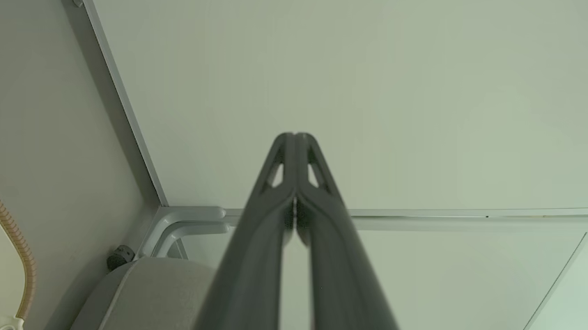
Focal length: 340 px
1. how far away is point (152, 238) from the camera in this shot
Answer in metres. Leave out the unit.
0.923
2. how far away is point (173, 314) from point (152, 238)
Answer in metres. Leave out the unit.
0.316
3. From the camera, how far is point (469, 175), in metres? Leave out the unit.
0.796
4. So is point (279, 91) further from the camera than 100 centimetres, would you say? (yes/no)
No
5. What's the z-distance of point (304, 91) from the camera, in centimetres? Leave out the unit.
70.2
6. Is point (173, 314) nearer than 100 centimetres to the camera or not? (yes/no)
Yes
